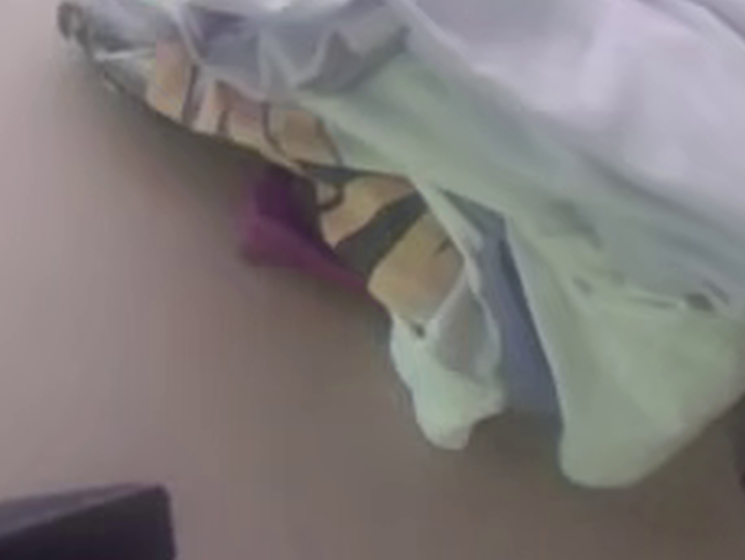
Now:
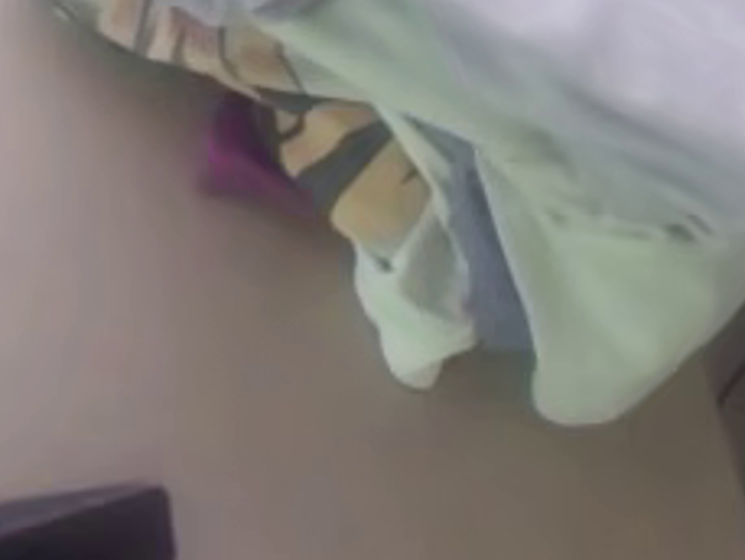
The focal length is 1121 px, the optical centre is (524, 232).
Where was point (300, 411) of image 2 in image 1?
[336, 470]
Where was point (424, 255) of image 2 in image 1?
[457, 322]
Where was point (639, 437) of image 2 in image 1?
[663, 503]
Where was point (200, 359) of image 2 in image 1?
[240, 419]
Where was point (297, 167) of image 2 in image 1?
[336, 237]
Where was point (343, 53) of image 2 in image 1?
[381, 129]
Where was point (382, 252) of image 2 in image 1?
[416, 319]
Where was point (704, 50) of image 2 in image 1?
[723, 127]
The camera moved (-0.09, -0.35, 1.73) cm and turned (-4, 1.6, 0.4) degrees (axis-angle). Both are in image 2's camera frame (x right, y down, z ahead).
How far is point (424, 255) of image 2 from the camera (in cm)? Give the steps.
Same point in image 1: (457, 322)
Lens distortion: small
Without the rotation = (457, 322) rotated by (4, -1.6, -0.4) degrees = (426, 244)
Shift in y = 244 - 255 = -11 px
Pixels from centre = 244 - 232 = 12 px
Depth = (focal length · move down - pixels from centre · move ahead) / shift = (1121 · (-0.35) - 12 · 1.73) / (-11) = (-392.35 - 20.76) / (-11) = -413.11 / (-11) = 37.6 cm
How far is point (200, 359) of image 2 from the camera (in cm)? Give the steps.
Same point in image 1: (240, 419)
Lens distortion: too large to triangulate
Estimated depth ≈ 37.0 cm
